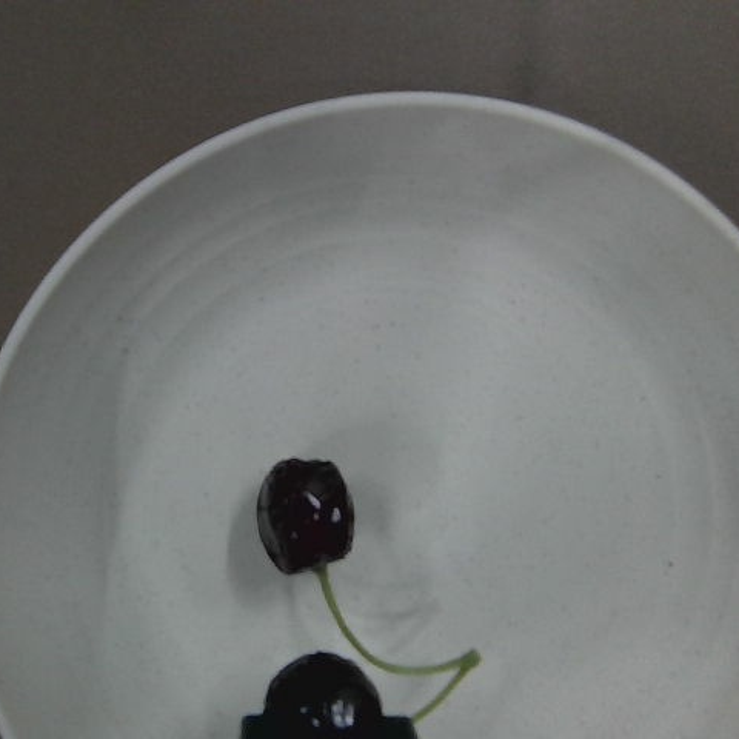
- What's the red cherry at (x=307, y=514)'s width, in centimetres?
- It's about 2.2 cm across.
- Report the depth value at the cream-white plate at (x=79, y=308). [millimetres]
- Looks like 159 mm.
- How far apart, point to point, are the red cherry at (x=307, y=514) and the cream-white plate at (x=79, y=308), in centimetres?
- It comes to 6.9 cm.
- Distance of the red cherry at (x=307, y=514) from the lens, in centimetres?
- Depth: 15.9 cm.
